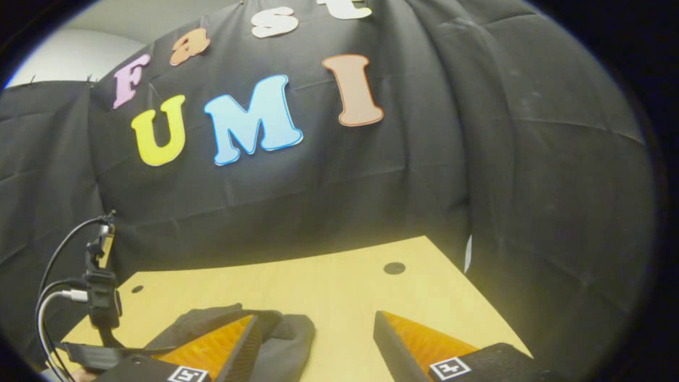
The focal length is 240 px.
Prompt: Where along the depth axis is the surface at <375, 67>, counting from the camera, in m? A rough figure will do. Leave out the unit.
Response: 0.75

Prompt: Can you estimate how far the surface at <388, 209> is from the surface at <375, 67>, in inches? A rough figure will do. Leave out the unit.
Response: 24

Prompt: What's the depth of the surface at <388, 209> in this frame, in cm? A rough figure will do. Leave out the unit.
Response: 82

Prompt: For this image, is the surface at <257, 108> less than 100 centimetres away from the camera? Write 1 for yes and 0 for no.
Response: 1

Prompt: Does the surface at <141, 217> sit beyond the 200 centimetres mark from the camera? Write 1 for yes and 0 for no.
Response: 0

